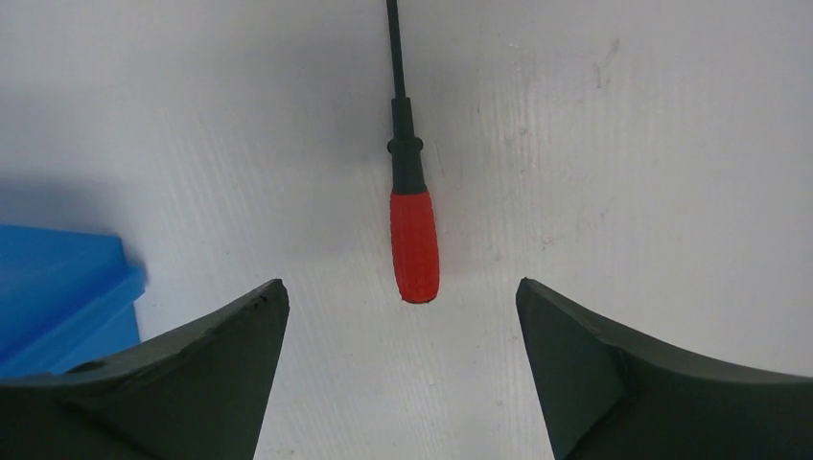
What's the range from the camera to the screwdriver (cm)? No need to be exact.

20 centimetres

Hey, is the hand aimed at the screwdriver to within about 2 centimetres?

no

